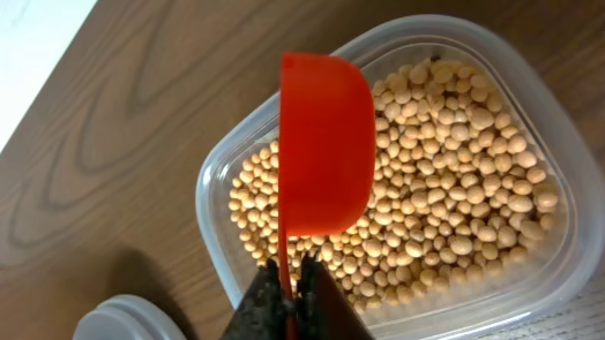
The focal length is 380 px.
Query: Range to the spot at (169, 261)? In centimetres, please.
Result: 31.9
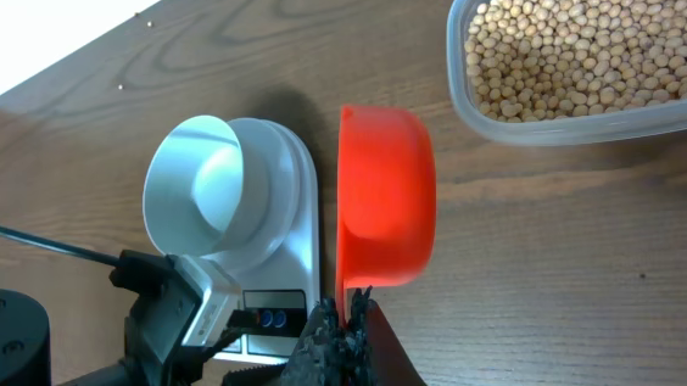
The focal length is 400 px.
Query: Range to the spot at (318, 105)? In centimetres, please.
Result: 37.4
